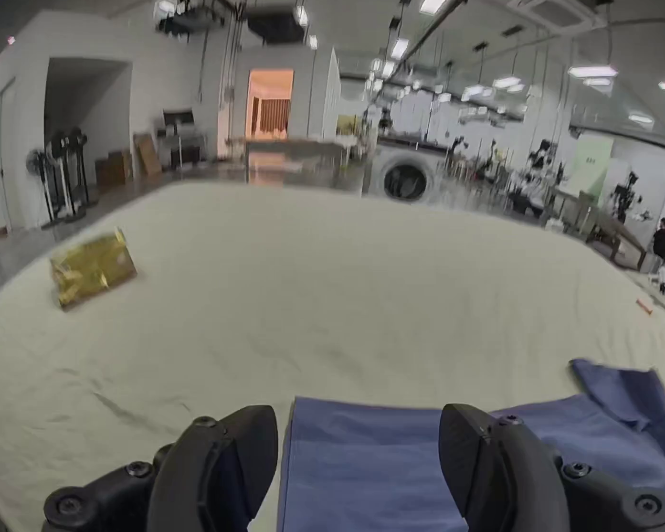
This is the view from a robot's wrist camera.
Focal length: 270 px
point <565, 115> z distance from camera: 457.4 cm
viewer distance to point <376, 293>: 42.0 cm
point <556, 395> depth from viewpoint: 24.0 cm
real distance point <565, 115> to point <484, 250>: 793.0 cm
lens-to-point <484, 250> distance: 65.5 cm
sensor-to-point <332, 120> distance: 678.6 cm
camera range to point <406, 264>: 52.4 cm
